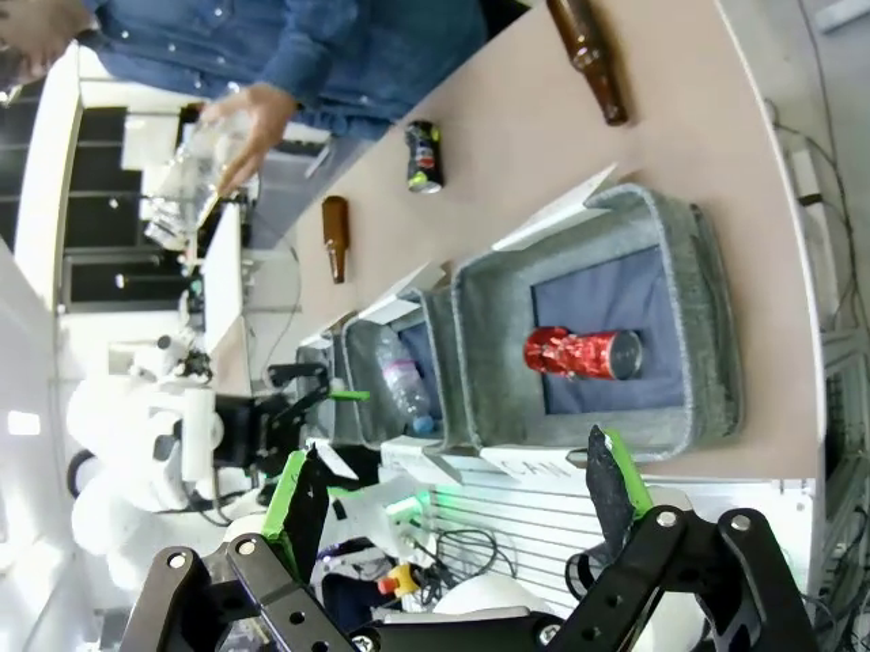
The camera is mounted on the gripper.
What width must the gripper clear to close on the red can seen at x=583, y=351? 4.3 cm wide.
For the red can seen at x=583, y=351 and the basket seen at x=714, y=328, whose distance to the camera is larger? That would be the red can.
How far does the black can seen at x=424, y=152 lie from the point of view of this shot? Depth: 73.5 cm.
